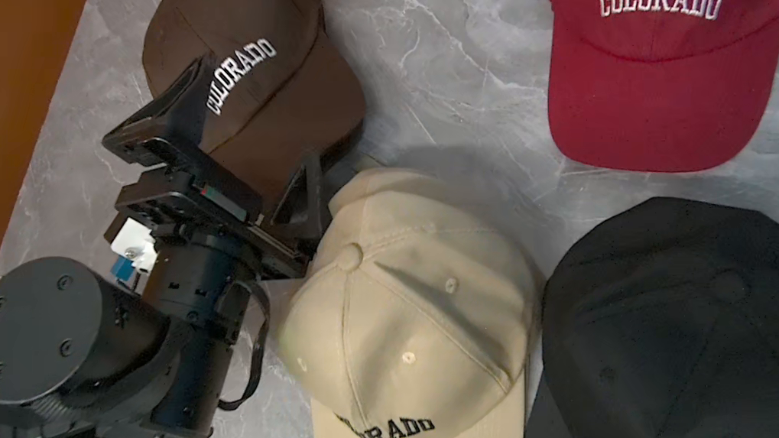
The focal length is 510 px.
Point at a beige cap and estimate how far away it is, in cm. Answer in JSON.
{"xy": [410, 322], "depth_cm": 30.2}
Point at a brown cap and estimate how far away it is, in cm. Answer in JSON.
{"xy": [241, 13], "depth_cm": 49.3}
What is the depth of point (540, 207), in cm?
42.1
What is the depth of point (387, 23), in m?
0.530
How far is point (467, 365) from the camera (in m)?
0.316
